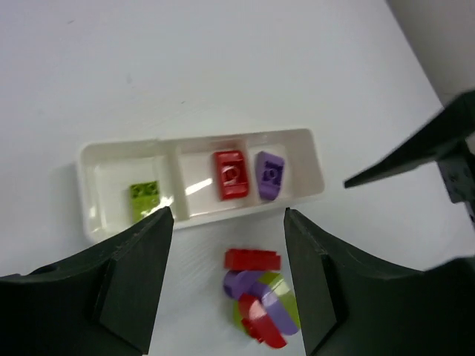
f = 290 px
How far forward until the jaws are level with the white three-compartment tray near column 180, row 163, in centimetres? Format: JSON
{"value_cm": 16.6}
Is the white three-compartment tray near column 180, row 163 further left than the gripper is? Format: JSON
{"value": true}
